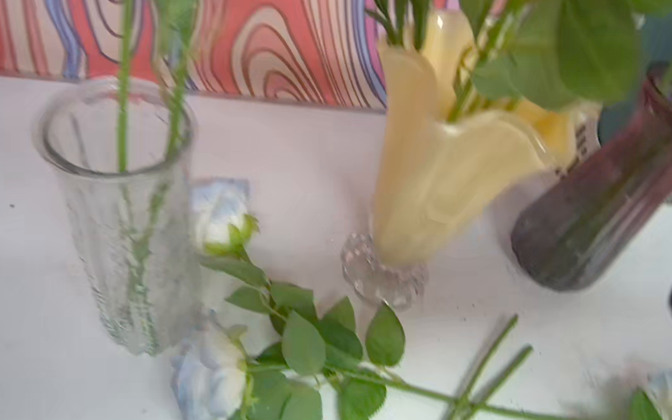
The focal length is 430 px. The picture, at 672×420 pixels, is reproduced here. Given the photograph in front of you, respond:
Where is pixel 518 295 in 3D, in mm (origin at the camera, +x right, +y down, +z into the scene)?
(196, 87, 475)

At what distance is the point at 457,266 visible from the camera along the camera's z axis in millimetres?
478

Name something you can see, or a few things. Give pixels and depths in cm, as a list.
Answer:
- purple vase (591, 217): 44.2 cm
- yellow vase (443, 178): 29.3 cm

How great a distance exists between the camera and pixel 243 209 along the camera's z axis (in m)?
0.39

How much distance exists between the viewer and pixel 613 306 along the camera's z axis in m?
0.50

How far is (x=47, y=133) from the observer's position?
0.21 metres

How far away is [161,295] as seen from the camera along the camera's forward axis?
0.29 meters

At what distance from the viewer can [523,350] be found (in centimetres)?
43.2

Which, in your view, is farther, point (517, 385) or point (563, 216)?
point (563, 216)

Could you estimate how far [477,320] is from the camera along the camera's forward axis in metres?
0.44

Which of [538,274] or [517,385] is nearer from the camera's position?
[517,385]

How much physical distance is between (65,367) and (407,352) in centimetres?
28.7

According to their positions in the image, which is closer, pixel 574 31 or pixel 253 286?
pixel 574 31

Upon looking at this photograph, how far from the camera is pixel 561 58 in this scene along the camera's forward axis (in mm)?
166

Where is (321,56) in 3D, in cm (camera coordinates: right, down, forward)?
(-2.1, -19.1, 58.1)

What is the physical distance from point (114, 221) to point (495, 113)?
216mm

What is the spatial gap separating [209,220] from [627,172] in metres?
0.38

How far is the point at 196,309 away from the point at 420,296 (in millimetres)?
219
